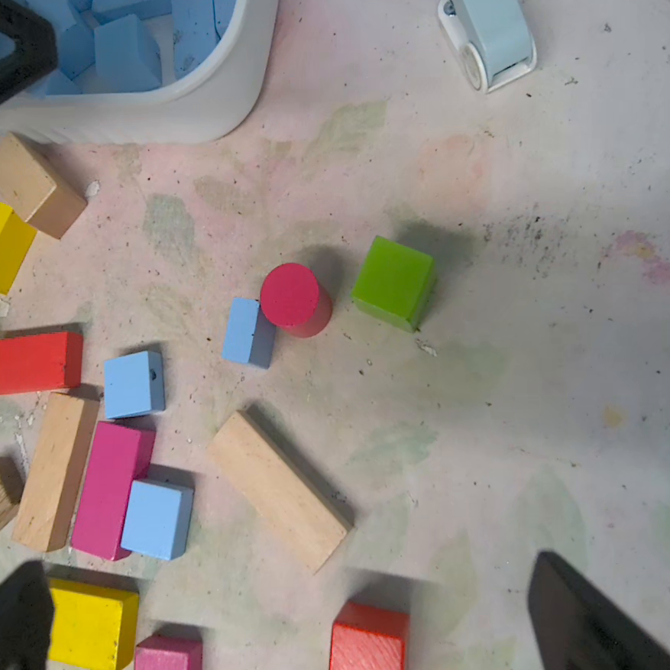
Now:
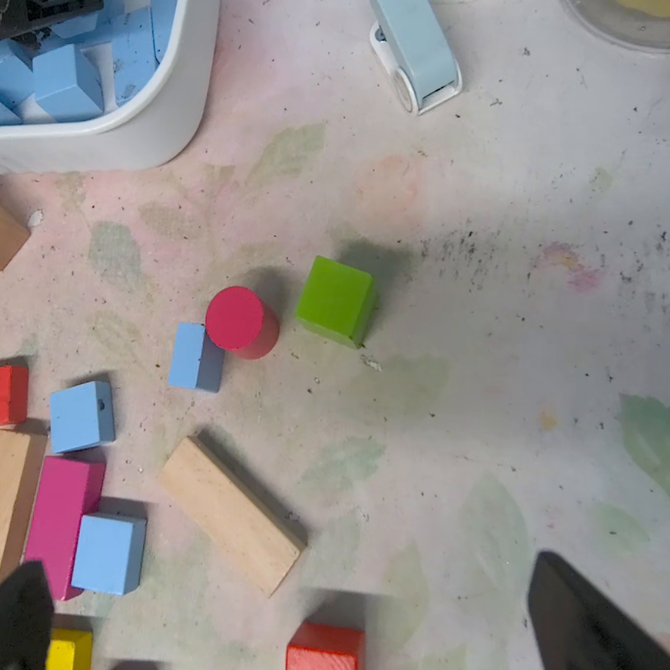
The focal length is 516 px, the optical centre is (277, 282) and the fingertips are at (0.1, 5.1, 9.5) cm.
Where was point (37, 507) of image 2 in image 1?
[89, 470]
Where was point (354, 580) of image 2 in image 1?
[401, 564]
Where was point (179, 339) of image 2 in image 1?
[232, 314]
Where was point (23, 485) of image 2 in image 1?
[76, 448]
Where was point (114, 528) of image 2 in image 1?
[163, 495]
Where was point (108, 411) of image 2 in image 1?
[160, 381]
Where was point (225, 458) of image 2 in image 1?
[274, 434]
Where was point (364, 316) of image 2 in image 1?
[422, 300]
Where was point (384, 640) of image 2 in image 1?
[429, 626]
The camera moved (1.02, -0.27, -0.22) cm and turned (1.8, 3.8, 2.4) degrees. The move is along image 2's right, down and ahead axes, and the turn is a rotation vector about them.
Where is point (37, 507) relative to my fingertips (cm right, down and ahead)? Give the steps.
Match in image 1: (89, 470)
Lens distortion: small
Corrected for the turn = (89, 470) rotated by (-1.8, -3.8, -2.4) degrees = (55, 503)
Disparity in x = 55 - 37 = 18 px
Pixels from centre = 55 - 277 = -222 px
Depth = (focal length * move right - pixels from centre * move ahead) / disparity = (516 * 1.02 - (-222) * (-0.22)) / 18 = (526.32 - 48.84) / 18 = 477.48 / 18 = 26.5 cm
Right of the camera ~ -12.4 cm
Down from the camera ~ 10.8 cm
Offset = (right, down, depth) - fingertips = (-12.4, 10.8, 26.5) - (0.1, 5.1, 9.5) = (-12.5, 5.7, 17.0) cm
Would closing now pinch that exact spot? no
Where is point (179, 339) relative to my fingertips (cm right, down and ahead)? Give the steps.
Match in image 1: (232, 314)
Lens distortion: small
Corrected for the turn = (232, 314) rotated by (-1.8, -3.8, -2.4) degrees = (199, 333)
Disparity in x = 199 - 179 = 20 px
Pixels from centre = 199 - 277 = -78 px
Depth = (focal length * move right - pixels from centre * move ahead) / disparity = (516 * 1.02 - (-78) * (-0.22)) / 20 = (526.32 - 17.16) / 20 = 509.16 / 20 = 25.5 cm
Right of the camera ~ -4.8 cm
Down from the camera ~ 2.6 cm
Offset = (right, down, depth) - fingertips = (-4.8, 2.6, 25.5) - (0.1, 5.1, 9.5) = (-4.9, -2.5, 16.0) cm
Would closing now pinch that exact spot? no
